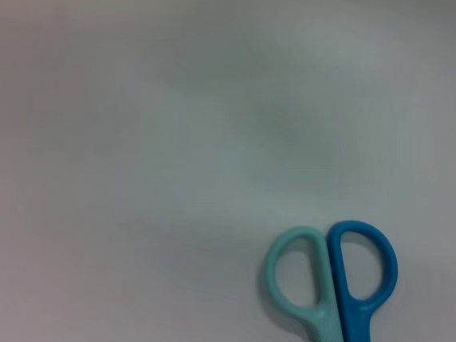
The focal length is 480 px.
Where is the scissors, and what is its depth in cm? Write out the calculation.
Position in the image: (340, 317)
Edges: (265, 281), (396, 281)
Size in pixels = 396 − 265 = 131 px
Actual size ≈ 5.2 cm
Distance from the camera = focal length × actual size / size in pixels = 480 × 5.2 / 131 = 19.1 cm
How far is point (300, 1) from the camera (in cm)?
22.0
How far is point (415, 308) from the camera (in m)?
0.195
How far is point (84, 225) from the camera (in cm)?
19.3
